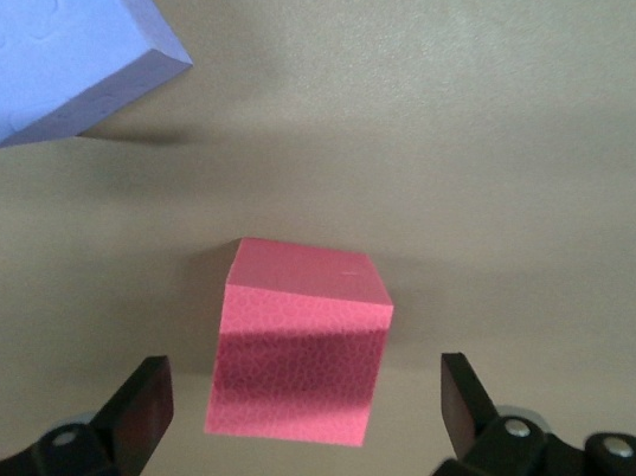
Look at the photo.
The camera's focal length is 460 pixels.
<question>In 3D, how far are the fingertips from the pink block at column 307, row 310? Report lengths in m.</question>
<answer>roughly 0.018 m</answer>
